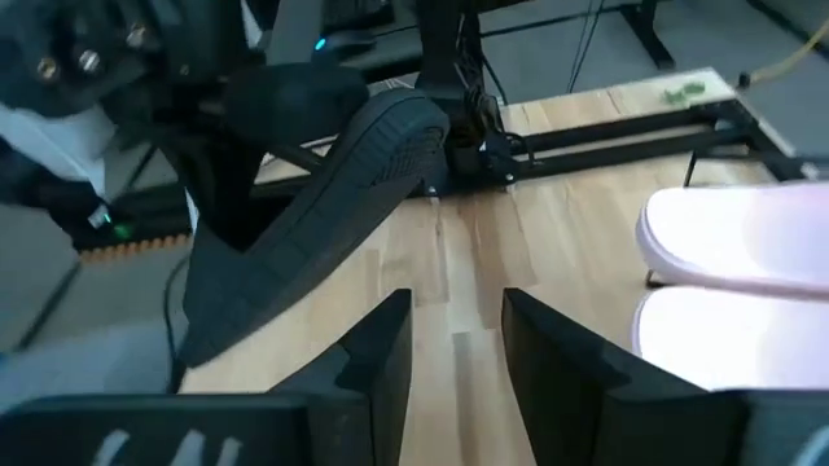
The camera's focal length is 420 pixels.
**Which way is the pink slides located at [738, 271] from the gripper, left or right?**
Right, no doubt.

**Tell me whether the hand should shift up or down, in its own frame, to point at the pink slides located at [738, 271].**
Go down.

